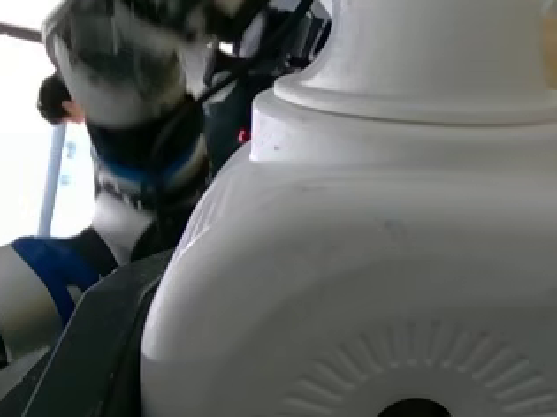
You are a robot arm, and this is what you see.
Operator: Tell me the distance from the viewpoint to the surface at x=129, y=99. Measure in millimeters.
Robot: 346 mm.
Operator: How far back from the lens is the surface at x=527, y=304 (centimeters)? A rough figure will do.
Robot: 6 cm.
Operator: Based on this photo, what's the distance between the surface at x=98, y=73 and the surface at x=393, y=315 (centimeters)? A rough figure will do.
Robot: 29 cm.
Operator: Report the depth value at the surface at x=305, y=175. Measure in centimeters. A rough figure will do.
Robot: 7 cm.
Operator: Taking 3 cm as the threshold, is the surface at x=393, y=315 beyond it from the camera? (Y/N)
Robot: Y.
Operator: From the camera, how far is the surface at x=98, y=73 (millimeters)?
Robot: 327 mm.
